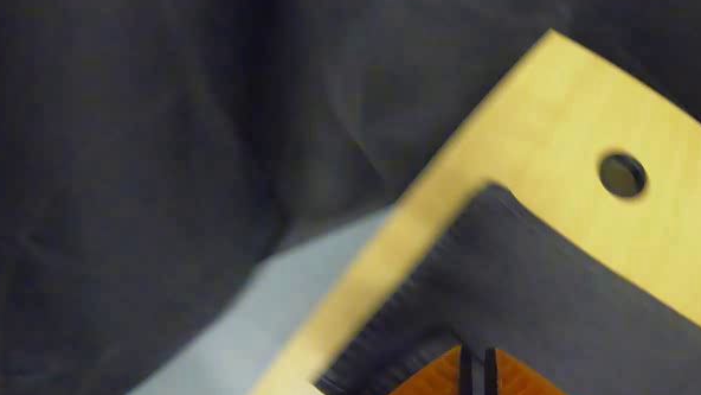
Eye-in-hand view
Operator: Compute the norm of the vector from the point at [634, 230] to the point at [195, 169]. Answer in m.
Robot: 0.603 m
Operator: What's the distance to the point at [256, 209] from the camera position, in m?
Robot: 0.818 m
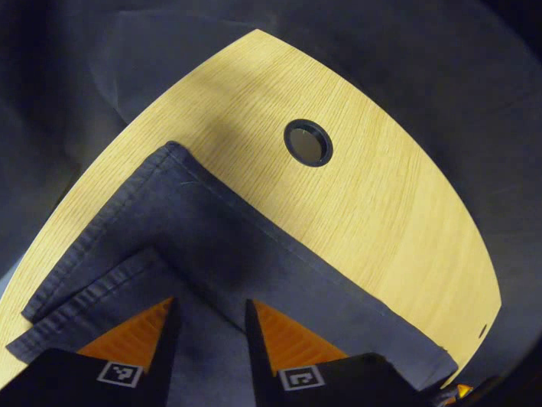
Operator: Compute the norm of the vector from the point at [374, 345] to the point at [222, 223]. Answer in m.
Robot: 0.264 m
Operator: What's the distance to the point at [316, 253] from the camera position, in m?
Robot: 0.234 m
